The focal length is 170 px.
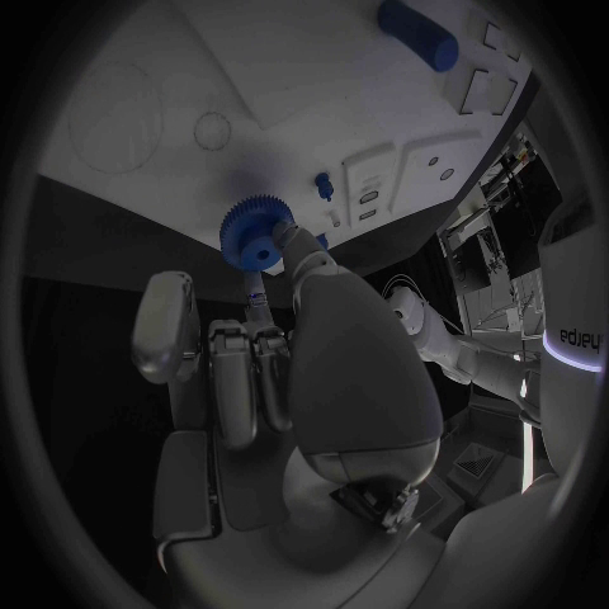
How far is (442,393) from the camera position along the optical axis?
3.154ft

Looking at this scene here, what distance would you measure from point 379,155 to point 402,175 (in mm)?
51

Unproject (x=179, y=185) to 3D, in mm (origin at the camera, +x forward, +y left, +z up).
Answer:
(97, 91, 71)

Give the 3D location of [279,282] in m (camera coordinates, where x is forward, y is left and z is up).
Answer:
(0.384, 0.047, 0.039)

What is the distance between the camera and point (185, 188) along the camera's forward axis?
0.333 feet

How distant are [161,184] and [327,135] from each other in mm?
127

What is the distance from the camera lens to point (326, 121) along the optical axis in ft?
0.305

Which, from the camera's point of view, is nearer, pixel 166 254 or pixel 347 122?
pixel 347 122

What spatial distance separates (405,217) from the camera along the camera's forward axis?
263 mm

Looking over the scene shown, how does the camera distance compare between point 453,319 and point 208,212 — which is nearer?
point 208,212

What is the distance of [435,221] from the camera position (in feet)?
1.032

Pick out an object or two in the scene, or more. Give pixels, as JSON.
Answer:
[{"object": "board", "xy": [278, 65]}, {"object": "gear", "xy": [254, 232]}]

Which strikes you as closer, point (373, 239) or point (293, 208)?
point (293, 208)

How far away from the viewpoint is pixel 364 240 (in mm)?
315

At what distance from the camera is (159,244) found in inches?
5.39

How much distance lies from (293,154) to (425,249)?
154.7cm

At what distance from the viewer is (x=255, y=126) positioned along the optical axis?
0.275 feet

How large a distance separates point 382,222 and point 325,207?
0.133 m
